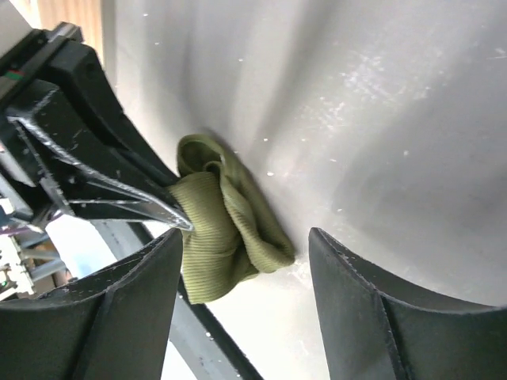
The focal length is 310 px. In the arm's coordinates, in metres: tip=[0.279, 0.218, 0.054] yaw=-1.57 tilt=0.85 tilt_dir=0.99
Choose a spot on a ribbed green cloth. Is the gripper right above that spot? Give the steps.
Ribbed green cloth: at (238, 241)
Going straight down, the gripper lands at: (299, 204)
Error right in the picture ≈ -0.033 m
Error up in the picture ≈ -0.033 m
Picture right, in the arm's axes = (cos(yaw), sin(yaw)) = (cos(-1.57), sin(-1.57)) = (0.001, -1.000)
Picture up, in the arm's axes = (-sin(yaw), cos(yaw)) = (1.000, 0.001)
Move = error right · picture right + error up · picture up = -0.033 · (0.001, -1.000) + (-0.033) · (1.000, 0.001) = (-0.033, 0.033) m
Target = tip + move = (0.279, 0.218) + (-0.033, 0.033) = (0.246, 0.251) m
Length of the move = √((-0.033)² + 0.033²) = 0.047 m
Lined up (within 0.02 m)? 0.047 ≥ 0.02, so no
